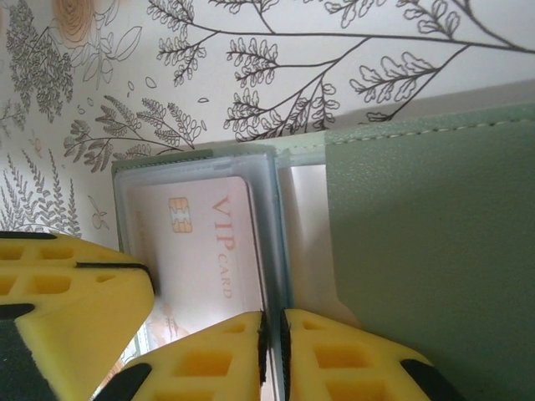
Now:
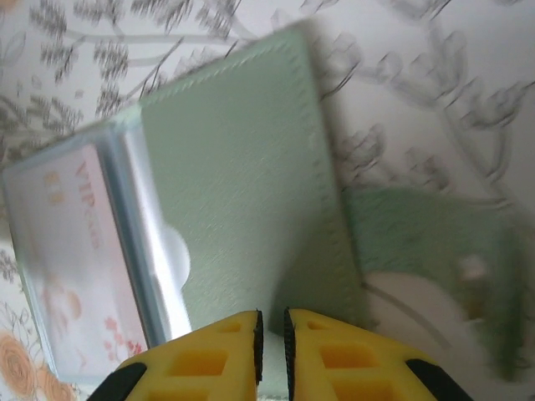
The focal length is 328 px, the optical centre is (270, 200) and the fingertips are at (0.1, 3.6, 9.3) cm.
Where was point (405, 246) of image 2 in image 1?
out of view
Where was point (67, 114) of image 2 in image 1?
[185, 123]
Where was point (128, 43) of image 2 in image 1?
[278, 41]
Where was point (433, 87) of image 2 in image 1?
out of view
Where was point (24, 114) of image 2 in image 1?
[134, 118]
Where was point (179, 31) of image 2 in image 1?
[365, 23]
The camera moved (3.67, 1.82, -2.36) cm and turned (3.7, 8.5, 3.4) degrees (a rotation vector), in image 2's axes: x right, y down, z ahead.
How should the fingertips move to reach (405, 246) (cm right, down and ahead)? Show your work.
Same point in image 1: out of view, so can't triangulate
Depth by eye ≈ 8.1 cm
Right of the camera = (x - centre x) · depth / focal length = (405 - 270) · 8.1 / 328 = 3.3 cm
Down from the camera = (y - centre y) · depth / focal length = (246 - 200) · 8.1 / 328 = 1.1 cm
From the fingertips = (right, down, depth) - fingertips = (3.3, 1.1, 8.1) - (0.1, 3.6, 9.3) = (3.2, -2.5, -1.2) cm
Between the fingers? no
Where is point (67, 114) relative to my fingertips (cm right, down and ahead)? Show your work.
Same point in image 1: (185, 123)
Lens distortion: small
Corrected for the turn = (185, 123) rotated by (-3.7, -8.5, -3.4) degrees = (128, 148)
Disparity in x = 128 - 67 = 61 px
Pixels from centre = 128 - 270 = -142 px
Depth = (focal length · move right - pixels from centre · move ahead) / disparity = (328 · 3.67 - (-142) · (-2.36)) / 61 = (1203.76 - 335.12) / 61 = 868.64 / 61 = 14.2 cm
Right of the camera = (x - centre x) · depth / focal length = (67 - 270) · 14.2 / 328 = -8.8 cm
Down from the camera = (y - centre y) · depth / focal length = (114 - 200) · 14.2 / 328 = -3.7 cm
From the fingertips = (right, down, depth) - fingertips = (-8.8, -3.7, 14.2) - (0.1, 3.6, 9.3) = (-8.9, -7.3, 4.9) cm
Between the fingers? no
